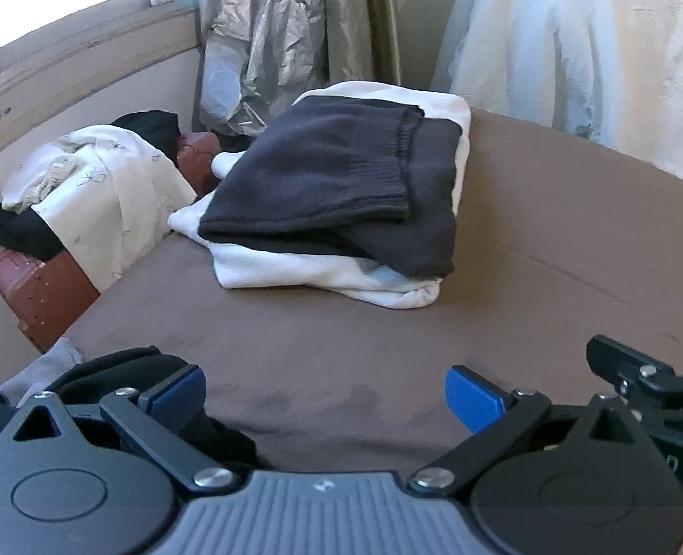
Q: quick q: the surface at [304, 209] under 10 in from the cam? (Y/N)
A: N
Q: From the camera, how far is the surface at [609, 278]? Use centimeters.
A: Looks like 35.7 cm.
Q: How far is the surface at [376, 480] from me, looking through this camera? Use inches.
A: About 2.5 in.
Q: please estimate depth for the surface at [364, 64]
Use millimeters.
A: 928 mm.
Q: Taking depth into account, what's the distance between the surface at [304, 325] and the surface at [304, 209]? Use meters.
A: ~0.119 m
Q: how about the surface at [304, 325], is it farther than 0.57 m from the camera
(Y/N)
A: N
